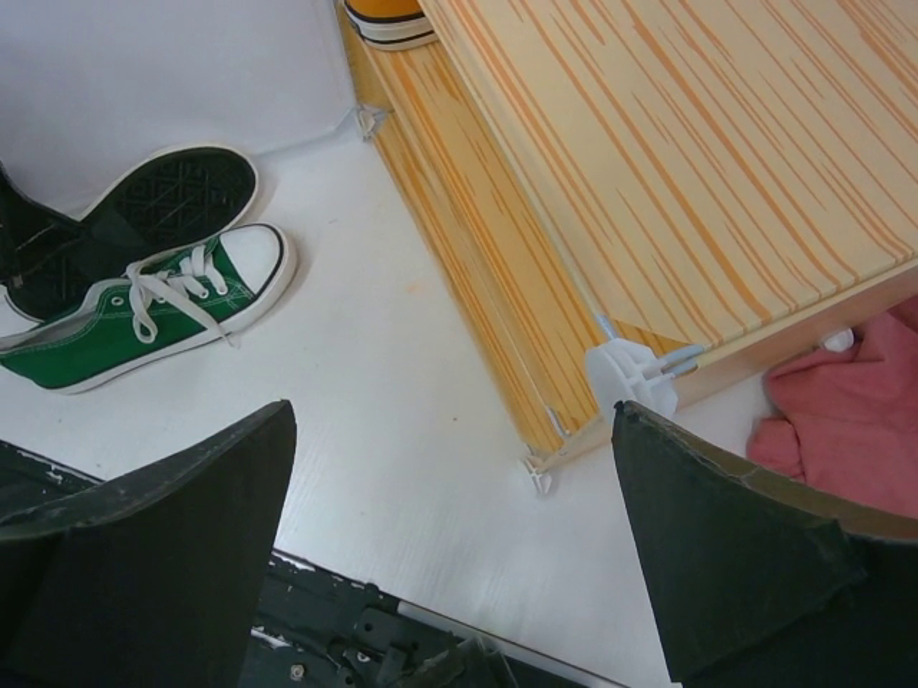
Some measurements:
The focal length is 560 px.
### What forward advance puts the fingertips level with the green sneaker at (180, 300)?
~26 cm.

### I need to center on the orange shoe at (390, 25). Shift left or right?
Left.

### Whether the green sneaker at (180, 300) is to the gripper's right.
No.

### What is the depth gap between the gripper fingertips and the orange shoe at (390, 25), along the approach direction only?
~37 cm.

